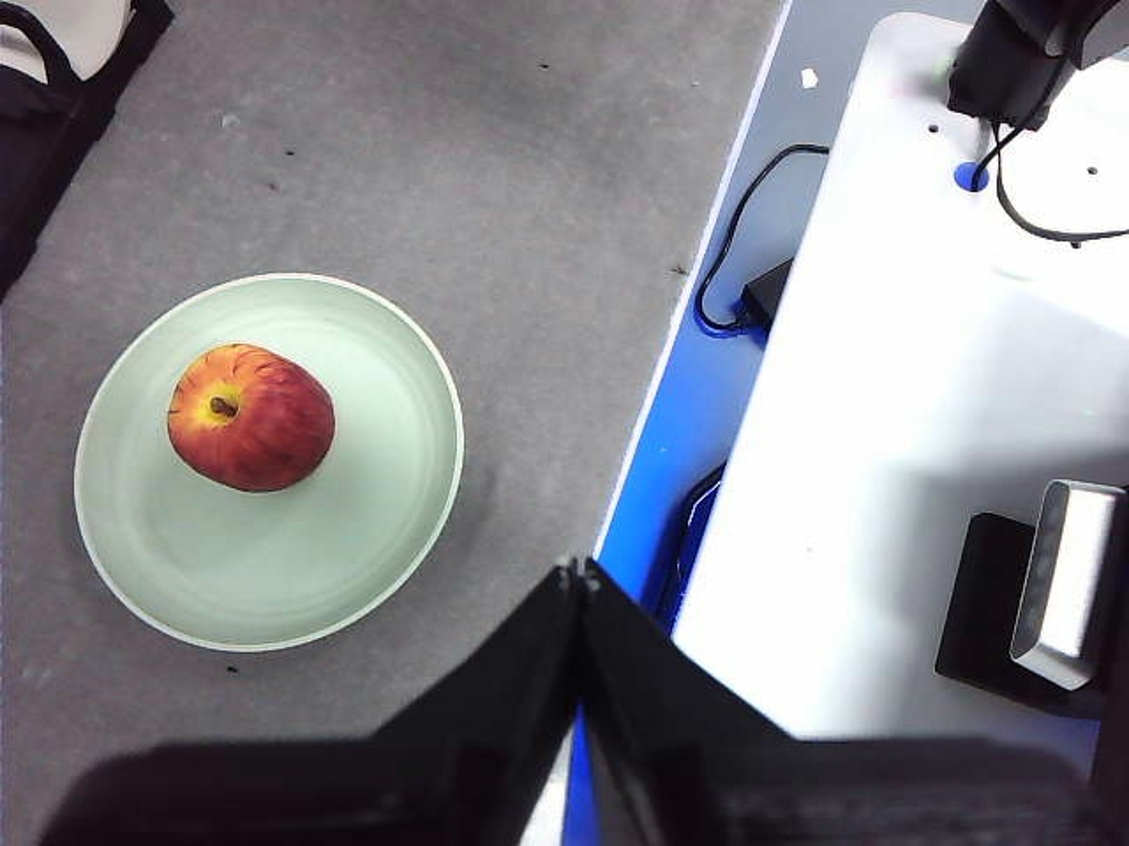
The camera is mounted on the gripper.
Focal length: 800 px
If a lid made to fit the green plate at x=224, y=568 were put over the apple, would it be too small? Answer in JSON. Answer: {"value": "no"}
Suppose the length of the green plate at x=224, y=568 minus the length of the apple came out below zero. Must something have gone wrong? Answer in JSON. Answer: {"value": "yes"}
